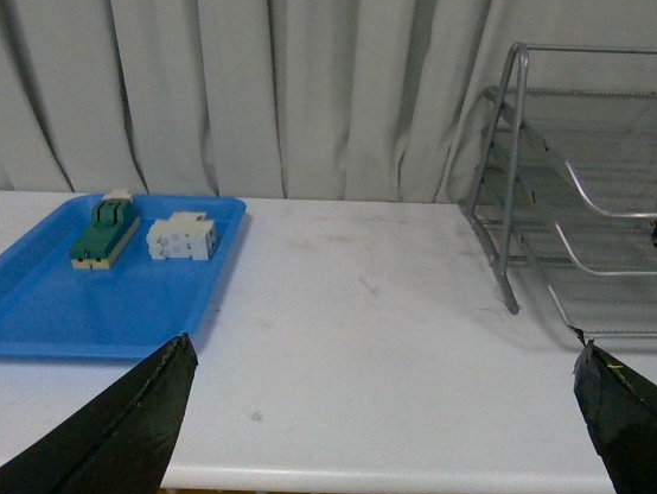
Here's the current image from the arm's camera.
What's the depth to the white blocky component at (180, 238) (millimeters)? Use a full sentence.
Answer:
From the viewpoint of this photo, the white blocky component at (180, 238) is 600 mm away.
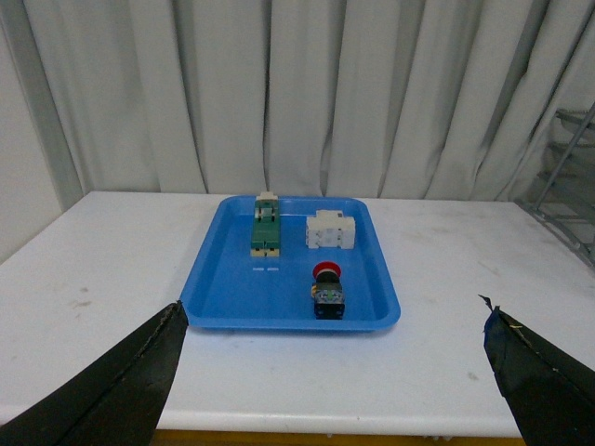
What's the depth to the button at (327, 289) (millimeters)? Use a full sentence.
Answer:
From the viewpoint of this photo, the button at (327, 289) is 463 mm away.
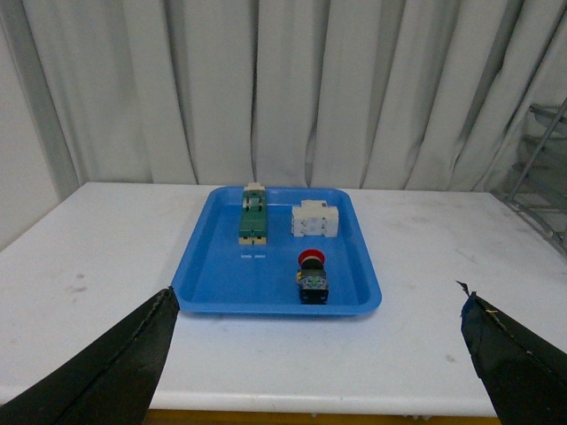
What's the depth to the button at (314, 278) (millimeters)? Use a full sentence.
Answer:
From the viewpoint of this photo, the button at (314, 278) is 458 mm away.
